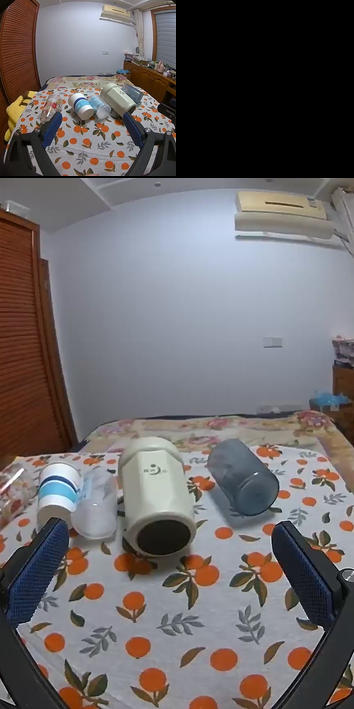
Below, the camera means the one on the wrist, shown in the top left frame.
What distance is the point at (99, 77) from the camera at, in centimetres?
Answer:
The point at (99, 77) sits about 148.7 cm away.
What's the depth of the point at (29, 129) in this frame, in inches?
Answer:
I'd say 8.0 in.
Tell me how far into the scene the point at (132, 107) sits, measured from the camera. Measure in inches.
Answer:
Depth: 9.3 in.
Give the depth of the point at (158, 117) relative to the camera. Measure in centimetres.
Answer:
The point at (158, 117) sits about 24.5 cm away.
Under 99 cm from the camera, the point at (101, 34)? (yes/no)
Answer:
No.
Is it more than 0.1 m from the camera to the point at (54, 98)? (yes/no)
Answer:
Yes.
